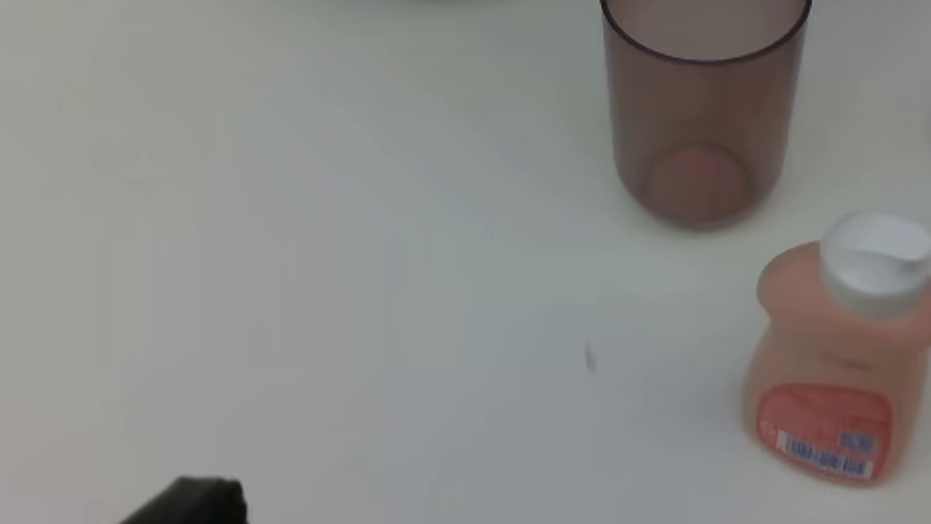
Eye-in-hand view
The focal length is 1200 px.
Does the gripper move away from the cup when it travels right? Yes or no?
No.
quick one: does the pink bottle move right or left to get to the cup?
left
The pink bottle is the goal: which vertical direction on screen gets the cup there?
down
